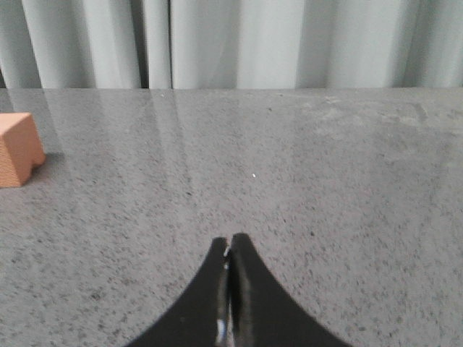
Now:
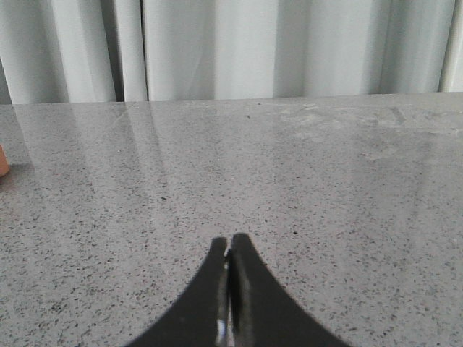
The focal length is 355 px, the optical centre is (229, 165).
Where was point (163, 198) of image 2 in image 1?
[188, 193]
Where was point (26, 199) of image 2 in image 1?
[63, 189]
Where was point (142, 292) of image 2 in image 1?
[170, 284]
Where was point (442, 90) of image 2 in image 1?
out of view
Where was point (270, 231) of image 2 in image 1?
[288, 231]
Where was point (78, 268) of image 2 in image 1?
[113, 259]
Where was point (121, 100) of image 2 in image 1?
[147, 87]
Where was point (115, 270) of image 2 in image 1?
[146, 263]
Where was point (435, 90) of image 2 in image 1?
[460, 85]
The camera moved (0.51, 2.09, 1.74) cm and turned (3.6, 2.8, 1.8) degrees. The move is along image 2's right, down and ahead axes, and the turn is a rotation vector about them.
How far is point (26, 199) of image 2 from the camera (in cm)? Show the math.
Match in image 1: (63, 189)
Lens distortion: small
Without the rotation = (63, 189) rotated by (-3.6, -2.8, -1.8) degrees = (41, 218)
Parallax in y = 218 − 199 = 19 px
Pixels from centre = 218 − 165 = 53 px
Depth = (focal length × move down − pixels from centre × move ahead) ÷ parallax = (355 × 2.09 − 53 × 1.74) ÷ 19 = (741.95 − 92.22) ÷ 19 = 649.73 ÷ 19 = 34.2 cm
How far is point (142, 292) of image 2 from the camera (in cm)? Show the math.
Match in image 1: (170, 284)
Lens distortion: small
Without the rotation = (170, 284) rotated by (-3.6, -2.8, -1.8) degrees = (155, 313)
Parallax in y = 313 − 292 = 21 px
Pixels from centre = 313 − 165 = 148 px
Depth = (focal length × move down − pixels from centre × move ahead) ÷ parallax = (355 × 2.09 − 148 × 1.74) ÷ 21 = (741.95 − 257.52) ÷ 21 = 484.43 ÷ 21 = 23.1 cm
